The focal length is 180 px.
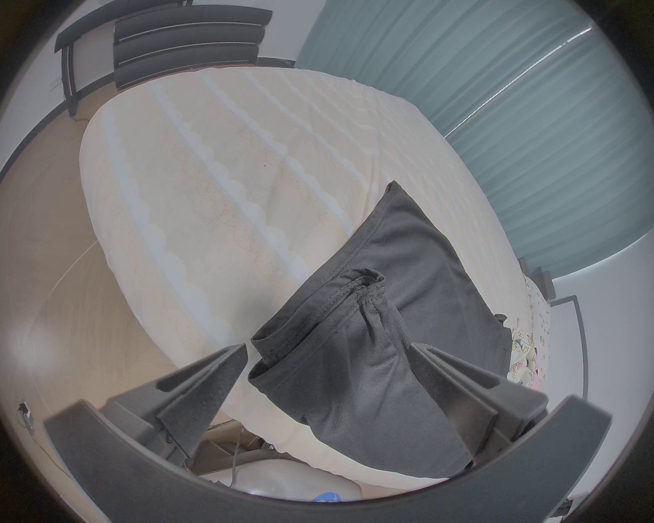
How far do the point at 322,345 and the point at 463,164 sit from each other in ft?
4.076

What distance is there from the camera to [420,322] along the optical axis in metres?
0.185

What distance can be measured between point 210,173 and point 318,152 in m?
0.135

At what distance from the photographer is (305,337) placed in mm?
121

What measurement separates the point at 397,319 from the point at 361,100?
538 millimetres

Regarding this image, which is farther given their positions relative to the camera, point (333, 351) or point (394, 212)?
point (394, 212)

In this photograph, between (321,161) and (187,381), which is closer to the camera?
(187,381)

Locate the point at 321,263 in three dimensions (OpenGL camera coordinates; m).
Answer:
(-0.005, -0.002, -0.156)

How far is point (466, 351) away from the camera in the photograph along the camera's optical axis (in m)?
0.218

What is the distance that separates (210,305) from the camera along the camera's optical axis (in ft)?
0.351

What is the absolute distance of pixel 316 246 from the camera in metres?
0.159

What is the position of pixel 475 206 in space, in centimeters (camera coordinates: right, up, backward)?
(57.4, 21.4, -54.2)

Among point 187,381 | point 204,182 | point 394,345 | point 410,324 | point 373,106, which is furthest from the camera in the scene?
point 373,106

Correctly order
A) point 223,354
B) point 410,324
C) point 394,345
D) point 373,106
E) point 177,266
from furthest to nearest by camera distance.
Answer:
point 373,106
point 410,324
point 394,345
point 177,266
point 223,354

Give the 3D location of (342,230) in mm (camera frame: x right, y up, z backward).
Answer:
(17, 32, -179)

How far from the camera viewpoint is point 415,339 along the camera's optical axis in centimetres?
17.3

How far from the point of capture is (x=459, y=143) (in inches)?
39.29

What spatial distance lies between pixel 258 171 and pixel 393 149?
0.307 m

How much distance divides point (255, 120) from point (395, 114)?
56.8 cm

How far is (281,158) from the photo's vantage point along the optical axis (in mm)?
175

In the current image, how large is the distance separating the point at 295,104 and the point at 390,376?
399 mm

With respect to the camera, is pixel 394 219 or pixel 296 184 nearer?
pixel 296 184

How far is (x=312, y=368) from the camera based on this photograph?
0.117 metres
